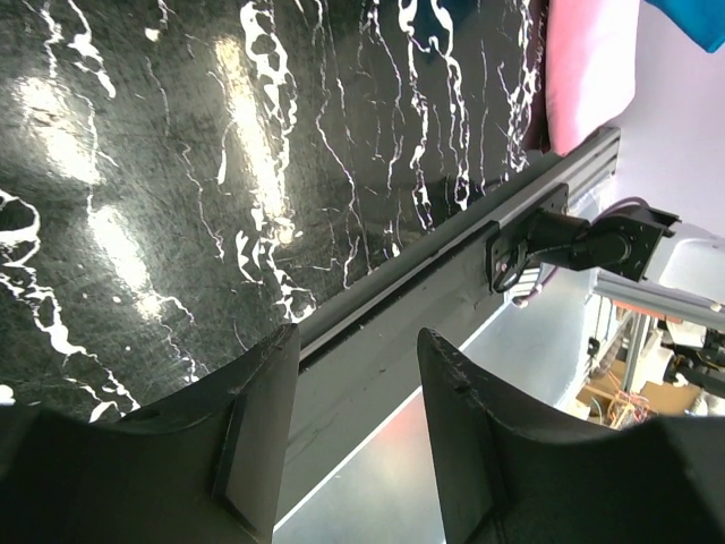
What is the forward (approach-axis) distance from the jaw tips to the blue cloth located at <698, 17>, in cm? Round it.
31
